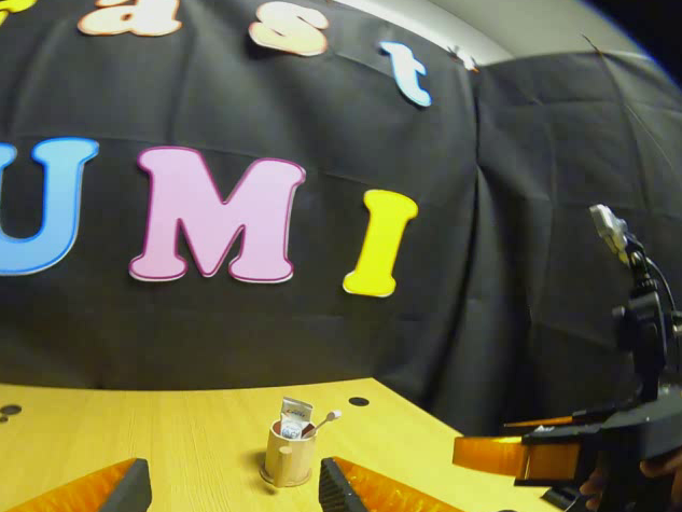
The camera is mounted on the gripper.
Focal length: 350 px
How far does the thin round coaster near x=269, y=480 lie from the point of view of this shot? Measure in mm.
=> It's about 427 mm away.
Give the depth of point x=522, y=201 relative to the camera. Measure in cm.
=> Point x=522, y=201 sits about 93.2 cm away.
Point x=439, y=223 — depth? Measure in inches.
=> Roughly 38.8 in from the viewpoint.
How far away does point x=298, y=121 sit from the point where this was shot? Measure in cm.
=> Depth: 74.4 cm.
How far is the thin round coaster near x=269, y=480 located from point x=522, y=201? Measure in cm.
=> Estimated: 101.4 cm.
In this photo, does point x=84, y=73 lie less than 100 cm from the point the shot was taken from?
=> Yep
